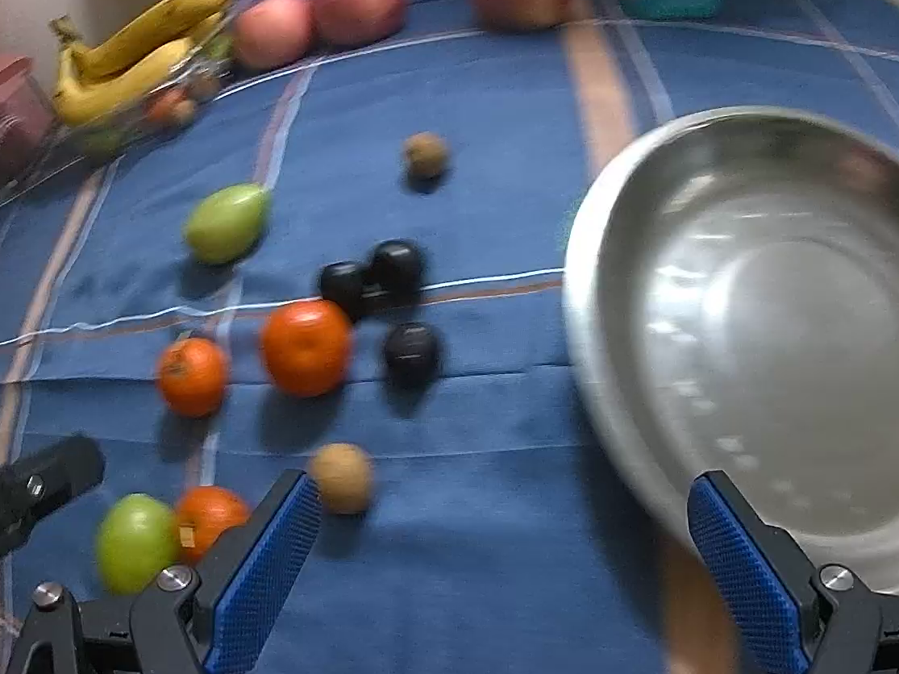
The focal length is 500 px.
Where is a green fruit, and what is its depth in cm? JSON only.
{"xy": [227, 221], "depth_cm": 22.5}
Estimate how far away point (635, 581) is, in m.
0.154
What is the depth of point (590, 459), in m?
0.176
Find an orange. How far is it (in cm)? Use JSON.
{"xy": [303, 337], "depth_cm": 18.1}
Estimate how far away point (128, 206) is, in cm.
28.8
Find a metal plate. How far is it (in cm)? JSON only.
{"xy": [783, 315], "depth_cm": 19.4}
